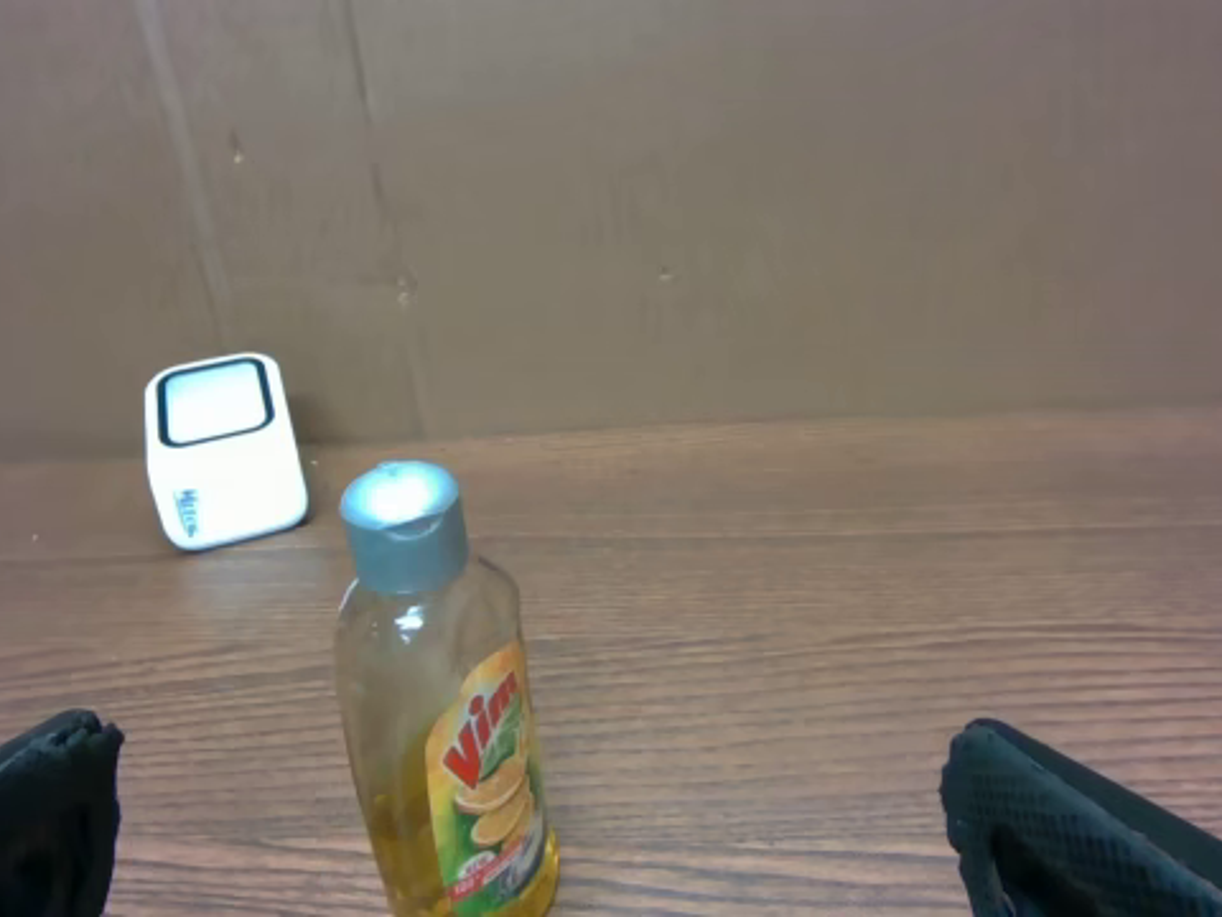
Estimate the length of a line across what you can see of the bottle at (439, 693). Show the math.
Actual span: about 5.1 cm
Endpoints: (342, 708), (526, 680)
Span in the image = sqrt((526 - 342)^2 + (708 - 680)^2) = 186 px
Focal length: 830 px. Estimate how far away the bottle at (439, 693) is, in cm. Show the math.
Depth = focal length * actual span / span in the image = 830 * 5.1 / 186 = 22.8 cm
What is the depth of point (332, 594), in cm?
46.7
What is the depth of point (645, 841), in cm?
30.0
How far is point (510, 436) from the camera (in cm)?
64.9
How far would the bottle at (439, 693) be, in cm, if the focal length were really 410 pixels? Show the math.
Depth = focal length * actual span / span in the image = 410 * 5.1 / 186 = 11.2 cm
